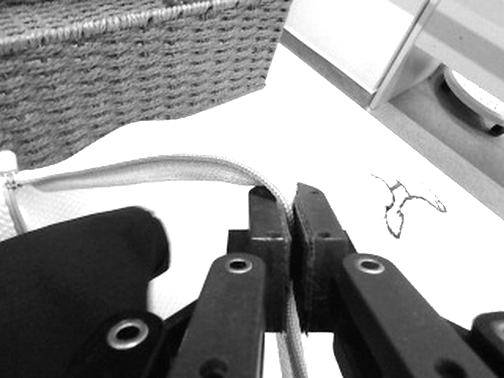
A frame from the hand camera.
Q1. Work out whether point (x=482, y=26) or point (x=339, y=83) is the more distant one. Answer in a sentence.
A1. Measured from the camera, the farther of point (x=482, y=26) and point (x=339, y=83) is point (x=339, y=83).

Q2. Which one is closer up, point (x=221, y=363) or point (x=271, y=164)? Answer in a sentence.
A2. For point (x=221, y=363) versus point (x=271, y=164), closer to the camera is point (x=221, y=363).

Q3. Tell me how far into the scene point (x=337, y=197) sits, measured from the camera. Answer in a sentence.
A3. Judging by eye, point (x=337, y=197) is 16.5cm from the camera.

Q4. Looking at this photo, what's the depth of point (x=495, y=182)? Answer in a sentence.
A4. The z-distance from the camera to point (x=495, y=182) is 139.8cm.

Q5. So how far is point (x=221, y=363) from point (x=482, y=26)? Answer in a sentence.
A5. The segment joining point (x=221, y=363) and point (x=482, y=26) has a length of 143.8cm.

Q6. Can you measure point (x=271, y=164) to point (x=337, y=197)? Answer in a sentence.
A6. Point (x=271, y=164) and point (x=337, y=197) sit about 6.4cm from each other.

